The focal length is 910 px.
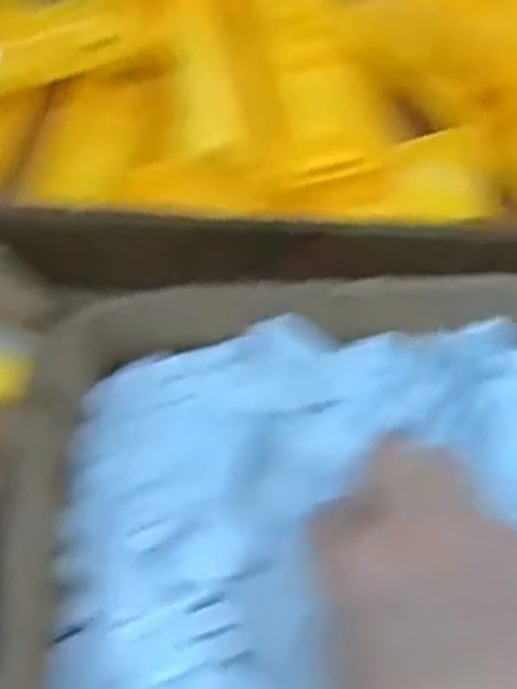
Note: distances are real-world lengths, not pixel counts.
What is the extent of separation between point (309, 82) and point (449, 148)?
2.82 inches

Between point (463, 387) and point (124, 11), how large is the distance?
25.6 cm

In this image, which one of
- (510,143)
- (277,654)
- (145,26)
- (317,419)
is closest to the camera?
(277,654)

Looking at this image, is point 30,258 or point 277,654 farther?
point 30,258

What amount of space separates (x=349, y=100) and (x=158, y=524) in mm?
214

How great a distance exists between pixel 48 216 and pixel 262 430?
12.0 centimetres

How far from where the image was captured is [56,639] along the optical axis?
0.34 meters

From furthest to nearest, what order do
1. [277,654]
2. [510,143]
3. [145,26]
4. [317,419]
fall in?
[145,26]
[510,143]
[317,419]
[277,654]

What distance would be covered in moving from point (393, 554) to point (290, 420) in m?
0.11

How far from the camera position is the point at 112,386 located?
38.0cm

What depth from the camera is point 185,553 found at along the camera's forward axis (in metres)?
0.34

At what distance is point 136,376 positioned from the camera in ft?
1.24

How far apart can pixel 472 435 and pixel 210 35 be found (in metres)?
0.23

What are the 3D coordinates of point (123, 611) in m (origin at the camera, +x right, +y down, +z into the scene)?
(-0.050, 0.100, 0.337)

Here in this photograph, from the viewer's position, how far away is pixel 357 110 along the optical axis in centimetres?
42.3

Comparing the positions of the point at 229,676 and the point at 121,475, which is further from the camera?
the point at 121,475

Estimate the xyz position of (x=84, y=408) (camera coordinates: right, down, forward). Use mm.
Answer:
(-71, 27, 375)

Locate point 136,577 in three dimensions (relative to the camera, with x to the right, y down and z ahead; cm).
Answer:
(-4.5, 8.7, 33.8)

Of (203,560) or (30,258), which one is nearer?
(203,560)

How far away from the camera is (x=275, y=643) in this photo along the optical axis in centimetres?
32.1

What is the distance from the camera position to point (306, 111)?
422 mm

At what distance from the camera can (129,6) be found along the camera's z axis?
1.498ft

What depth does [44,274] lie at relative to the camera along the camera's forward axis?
1.242 feet
